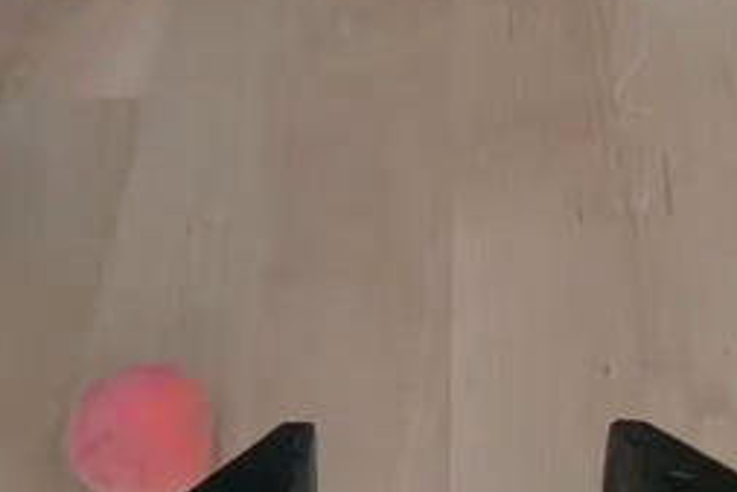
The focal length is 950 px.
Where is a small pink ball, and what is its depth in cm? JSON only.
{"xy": [141, 441], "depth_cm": 20.3}
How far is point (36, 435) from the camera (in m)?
0.23
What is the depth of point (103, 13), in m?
0.31
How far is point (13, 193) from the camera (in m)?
0.27
